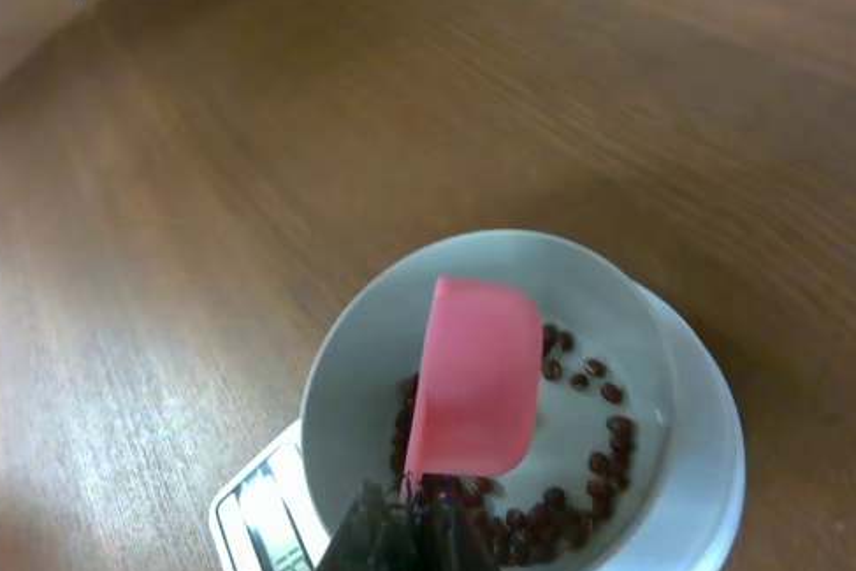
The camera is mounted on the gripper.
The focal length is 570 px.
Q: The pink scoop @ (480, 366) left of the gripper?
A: nope
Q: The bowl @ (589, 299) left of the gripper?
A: nope
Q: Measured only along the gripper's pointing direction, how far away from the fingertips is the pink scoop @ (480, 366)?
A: 2.0 cm
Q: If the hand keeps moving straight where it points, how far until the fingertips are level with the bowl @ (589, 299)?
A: 10.8 cm
